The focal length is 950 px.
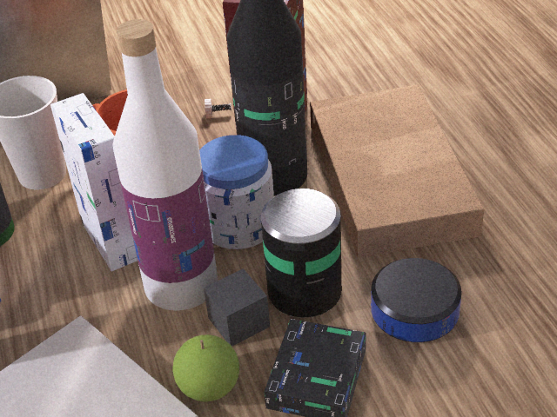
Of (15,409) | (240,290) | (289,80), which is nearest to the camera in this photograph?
(15,409)

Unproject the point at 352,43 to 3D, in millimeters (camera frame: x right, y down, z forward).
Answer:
(100, -224, 1286)

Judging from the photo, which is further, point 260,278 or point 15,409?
point 260,278

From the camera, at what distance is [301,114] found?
1014mm

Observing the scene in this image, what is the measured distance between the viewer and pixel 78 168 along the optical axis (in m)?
0.928

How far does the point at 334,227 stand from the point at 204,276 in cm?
14.9

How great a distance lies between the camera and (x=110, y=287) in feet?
3.185

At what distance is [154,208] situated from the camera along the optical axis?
851mm

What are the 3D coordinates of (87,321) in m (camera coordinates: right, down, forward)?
(-0.184, 0.110, 0.911)

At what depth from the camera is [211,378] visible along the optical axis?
2.703 feet

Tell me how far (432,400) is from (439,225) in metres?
0.202

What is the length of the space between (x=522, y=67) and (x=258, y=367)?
1.891 ft

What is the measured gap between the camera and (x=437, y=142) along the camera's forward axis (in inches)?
41.50

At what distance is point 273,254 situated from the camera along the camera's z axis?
0.878 meters

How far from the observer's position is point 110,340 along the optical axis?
91.9 cm

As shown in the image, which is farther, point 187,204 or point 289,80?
point 289,80

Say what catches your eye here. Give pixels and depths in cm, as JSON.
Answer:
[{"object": "block", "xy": [237, 307], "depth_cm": 88.3}]

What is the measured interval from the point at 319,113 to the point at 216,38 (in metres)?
0.277
